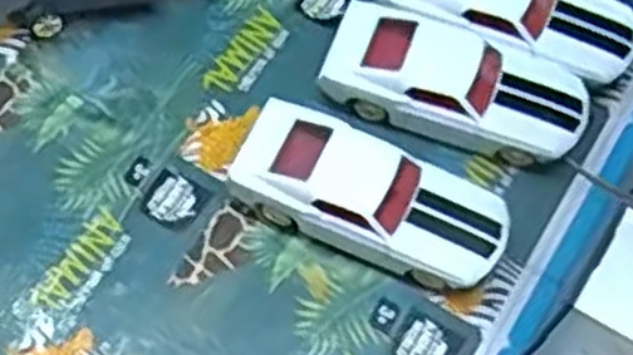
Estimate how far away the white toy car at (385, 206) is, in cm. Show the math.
Edge pixels: (245, 139), (498, 262)
Physical size ~ 13.4 cm
Apparent size = sqrt((498 - 245)**2 + (262 - 139)**2) = 281 px
Focal length ~ 930 px
Depth = focal length * physical size / apparent size = 930 * 13.4 / 281 = 44.3 cm
